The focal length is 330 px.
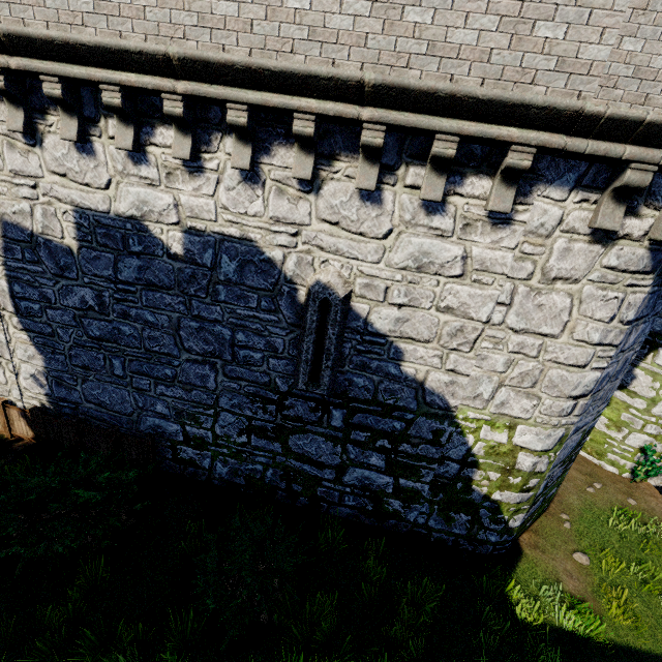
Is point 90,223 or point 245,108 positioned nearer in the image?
point 245,108

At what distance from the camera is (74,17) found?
4566 mm

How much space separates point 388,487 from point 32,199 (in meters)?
9.18

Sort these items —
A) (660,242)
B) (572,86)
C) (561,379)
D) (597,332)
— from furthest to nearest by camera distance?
(561,379)
(597,332)
(660,242)
(572,86)

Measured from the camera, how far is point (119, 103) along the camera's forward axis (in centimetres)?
501

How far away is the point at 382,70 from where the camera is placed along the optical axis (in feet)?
13.9

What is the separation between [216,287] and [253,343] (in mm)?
1298

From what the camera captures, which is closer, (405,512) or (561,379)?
(561,379)

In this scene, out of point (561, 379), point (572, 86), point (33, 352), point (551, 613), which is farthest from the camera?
point (33, 352)

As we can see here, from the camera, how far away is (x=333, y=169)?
519 cm

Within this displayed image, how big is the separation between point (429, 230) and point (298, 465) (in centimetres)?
571

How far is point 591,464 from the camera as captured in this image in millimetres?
11156

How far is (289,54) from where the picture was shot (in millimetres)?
4320

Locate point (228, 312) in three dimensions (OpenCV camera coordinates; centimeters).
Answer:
(-200, -35, 642)

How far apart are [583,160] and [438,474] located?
238 inches

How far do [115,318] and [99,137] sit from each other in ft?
10.9

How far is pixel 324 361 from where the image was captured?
6.32 meters

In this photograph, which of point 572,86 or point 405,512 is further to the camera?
point 405,512

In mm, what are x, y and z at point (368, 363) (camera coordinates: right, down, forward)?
(721, 623, 6324)

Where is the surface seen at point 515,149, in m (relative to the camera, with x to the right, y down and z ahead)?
(2.44, -2.40, 4.38)

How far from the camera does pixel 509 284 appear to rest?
5.39m

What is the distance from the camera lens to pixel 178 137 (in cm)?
527

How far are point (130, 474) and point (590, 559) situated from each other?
10.7 metres
